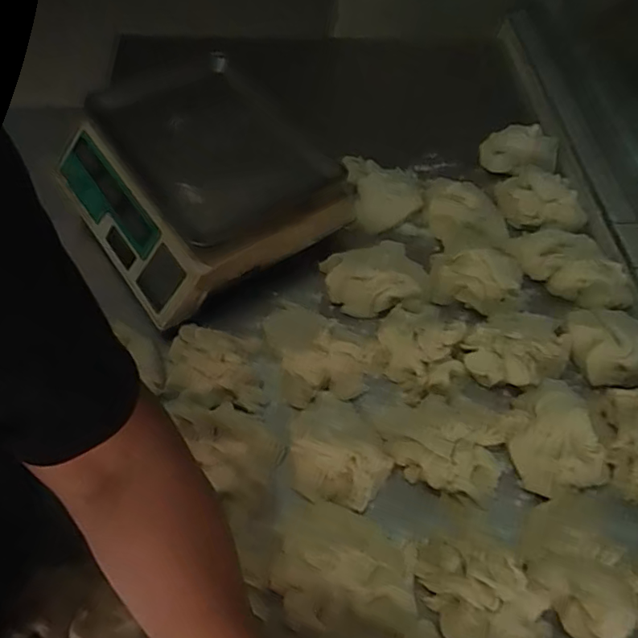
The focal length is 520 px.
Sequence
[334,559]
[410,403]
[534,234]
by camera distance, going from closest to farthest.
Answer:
[334,559], [410,403], [534,234]

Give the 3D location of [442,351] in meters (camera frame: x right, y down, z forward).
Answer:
(0.155, 0.040, 0.644)

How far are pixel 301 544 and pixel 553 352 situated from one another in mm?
393

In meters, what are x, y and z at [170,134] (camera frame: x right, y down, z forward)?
(-0.209, -0.258, 0.723)

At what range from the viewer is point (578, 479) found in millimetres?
581

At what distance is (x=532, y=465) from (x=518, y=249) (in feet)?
1.097

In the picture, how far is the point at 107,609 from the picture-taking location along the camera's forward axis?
1.594ft

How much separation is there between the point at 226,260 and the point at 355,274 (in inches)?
7.03

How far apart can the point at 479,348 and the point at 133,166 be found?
521 mm

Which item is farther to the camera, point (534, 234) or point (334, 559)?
point (534, 234)

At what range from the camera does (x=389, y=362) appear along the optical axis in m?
0.673

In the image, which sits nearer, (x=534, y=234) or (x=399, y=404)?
(x=399, y=404)

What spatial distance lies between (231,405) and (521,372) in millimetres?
358

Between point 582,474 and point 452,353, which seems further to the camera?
point 452,353

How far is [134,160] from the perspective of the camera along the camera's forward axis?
698 mm

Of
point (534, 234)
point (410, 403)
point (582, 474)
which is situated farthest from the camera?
point (534, 234)

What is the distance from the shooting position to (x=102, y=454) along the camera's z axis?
0.320 metres

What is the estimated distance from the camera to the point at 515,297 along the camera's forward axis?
729mm

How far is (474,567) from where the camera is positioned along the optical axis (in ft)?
1.692

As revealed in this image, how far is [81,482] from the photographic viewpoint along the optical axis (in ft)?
1.069

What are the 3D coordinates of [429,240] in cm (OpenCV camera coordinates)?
(17.5, -12.5, 82.0)

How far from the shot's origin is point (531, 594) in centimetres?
50.4

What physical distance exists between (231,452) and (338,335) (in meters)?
0.201
